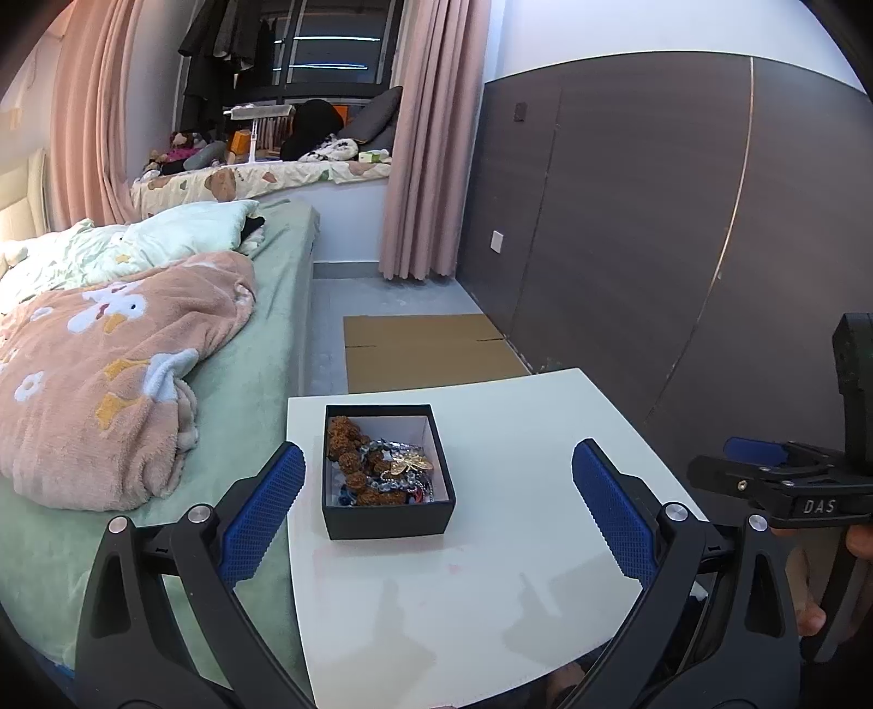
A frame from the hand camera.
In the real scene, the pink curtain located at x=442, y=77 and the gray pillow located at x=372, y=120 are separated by 553 millimetres, point to point.
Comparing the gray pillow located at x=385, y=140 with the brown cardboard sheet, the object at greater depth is the gray pillow.
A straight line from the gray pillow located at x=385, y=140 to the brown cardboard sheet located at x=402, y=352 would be 1212 millimetres long.
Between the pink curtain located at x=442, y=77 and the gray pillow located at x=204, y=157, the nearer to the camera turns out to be the pink curtain.
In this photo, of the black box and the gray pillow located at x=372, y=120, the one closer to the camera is the black box.
